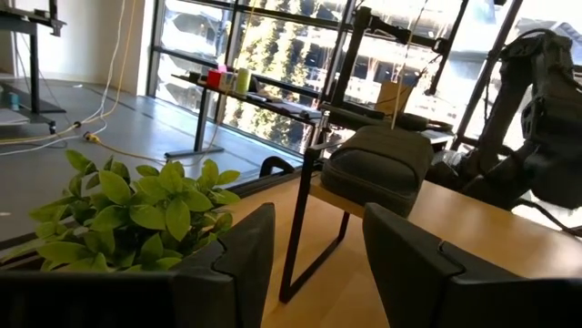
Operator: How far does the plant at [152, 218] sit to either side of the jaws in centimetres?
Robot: left by 10.4 cm
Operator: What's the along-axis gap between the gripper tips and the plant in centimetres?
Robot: 7.4 cm
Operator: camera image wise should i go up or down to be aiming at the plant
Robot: down
